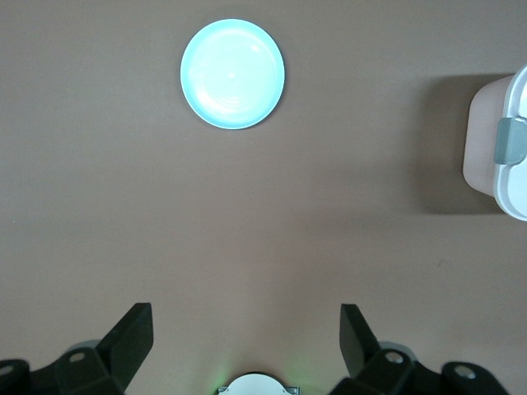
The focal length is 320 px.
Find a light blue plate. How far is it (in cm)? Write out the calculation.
Pixel: (233, 73)
Opposite edges: (232, 19), (232, 128)
Span in pixels = 128 - 19 = 109 px
Real span ~ 18.5 cm
Depth = focal length * real span / span in pixels = 320 * 18.5 / 109 = 54.3 cm
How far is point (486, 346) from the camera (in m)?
0.685
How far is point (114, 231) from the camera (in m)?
0.653
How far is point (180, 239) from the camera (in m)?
0.651
